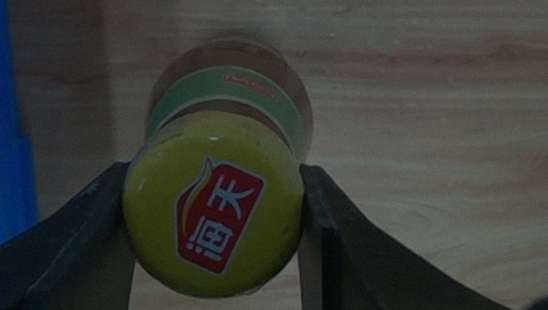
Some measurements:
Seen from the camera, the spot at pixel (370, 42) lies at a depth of 32.1 cm.
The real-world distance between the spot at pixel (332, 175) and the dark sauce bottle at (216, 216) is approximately 21.3 cm.
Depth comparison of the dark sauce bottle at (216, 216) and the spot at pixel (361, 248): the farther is the dark sauce bottle at (216, 216).
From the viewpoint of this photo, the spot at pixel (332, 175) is 33.2 cm away.
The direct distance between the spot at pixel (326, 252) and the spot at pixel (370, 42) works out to 23.5 cm.
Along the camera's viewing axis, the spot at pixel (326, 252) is 10.0 cm out.
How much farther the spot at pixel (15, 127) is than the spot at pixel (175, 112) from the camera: 14.4 cm.
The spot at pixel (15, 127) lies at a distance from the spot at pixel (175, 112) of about 16.9 cm.
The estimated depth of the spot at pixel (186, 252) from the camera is 12.3 cm.
